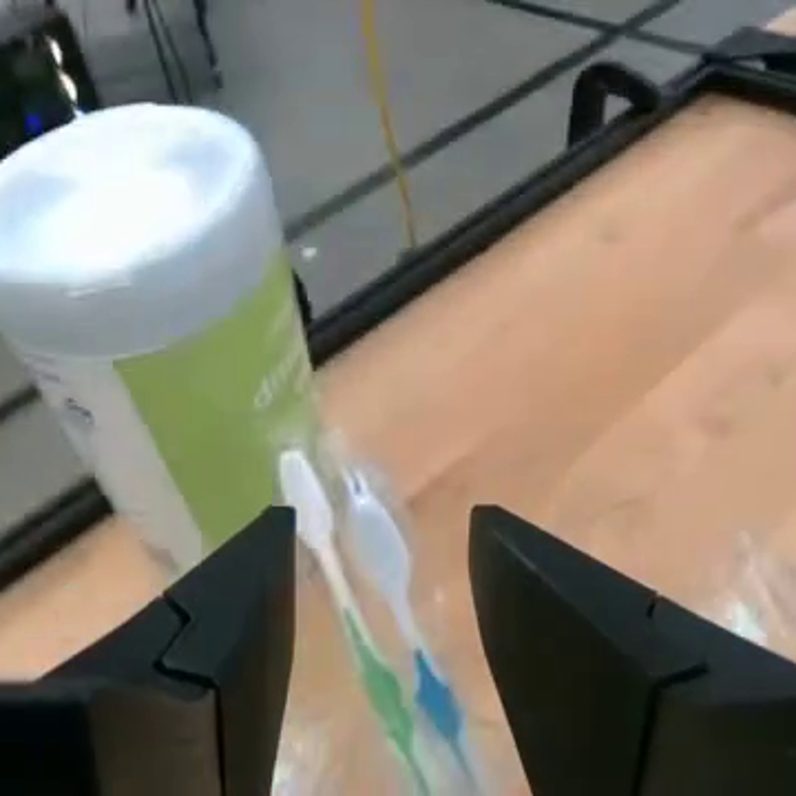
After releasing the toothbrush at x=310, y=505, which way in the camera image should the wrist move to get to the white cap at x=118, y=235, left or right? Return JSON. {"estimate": "left"}
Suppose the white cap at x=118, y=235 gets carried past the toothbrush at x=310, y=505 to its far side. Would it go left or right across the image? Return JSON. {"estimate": "right"}
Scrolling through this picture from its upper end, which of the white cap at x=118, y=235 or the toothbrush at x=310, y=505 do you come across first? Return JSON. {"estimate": "the white cap"}
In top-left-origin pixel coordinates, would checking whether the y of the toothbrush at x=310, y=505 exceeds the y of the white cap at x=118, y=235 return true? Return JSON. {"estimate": "yes"}
